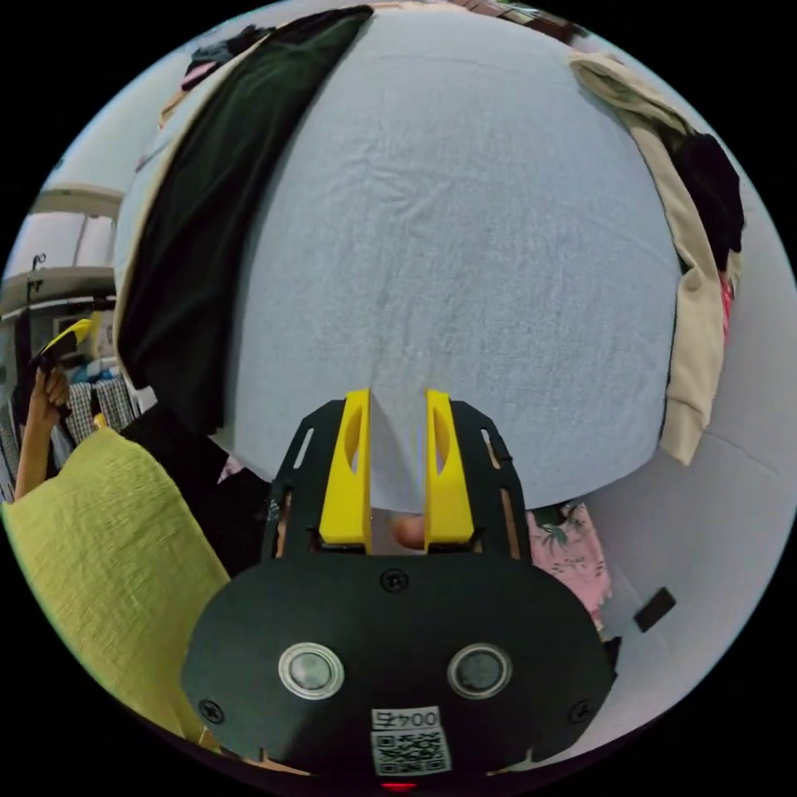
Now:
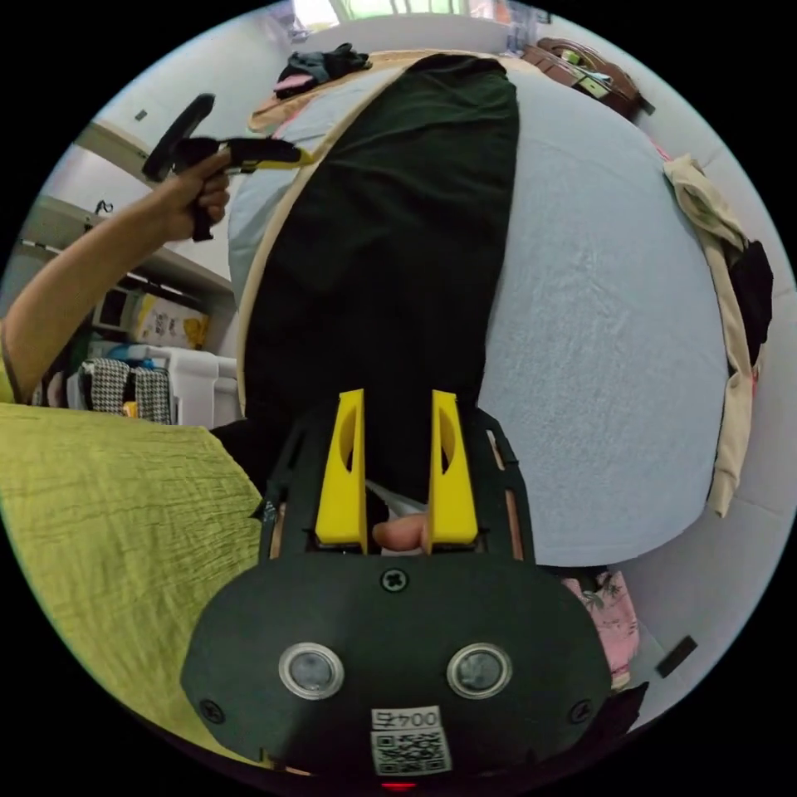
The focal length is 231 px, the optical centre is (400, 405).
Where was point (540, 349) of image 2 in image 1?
[298, 270]
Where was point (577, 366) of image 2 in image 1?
[347, 272]
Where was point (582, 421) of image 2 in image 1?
[365, 336]
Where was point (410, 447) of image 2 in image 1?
[212, 395]
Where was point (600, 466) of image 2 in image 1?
[412, 390]
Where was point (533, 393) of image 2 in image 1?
[296, 319]
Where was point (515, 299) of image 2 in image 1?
[272, 228]
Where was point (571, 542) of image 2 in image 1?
[408, 483]
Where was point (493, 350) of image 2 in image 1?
[254, 288]
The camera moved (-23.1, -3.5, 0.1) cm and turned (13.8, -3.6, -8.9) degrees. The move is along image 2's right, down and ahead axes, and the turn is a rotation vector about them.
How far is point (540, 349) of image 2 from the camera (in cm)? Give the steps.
In image 1: (298, 270)
Lens distortion: too large to triangulate
Estimated depth ≈ 23.2 cm
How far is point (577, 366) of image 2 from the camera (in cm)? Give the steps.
In image 1: (347, 272)
Lens distortion: too large to triangulate
Estimated depth ≈ 22.6 cm
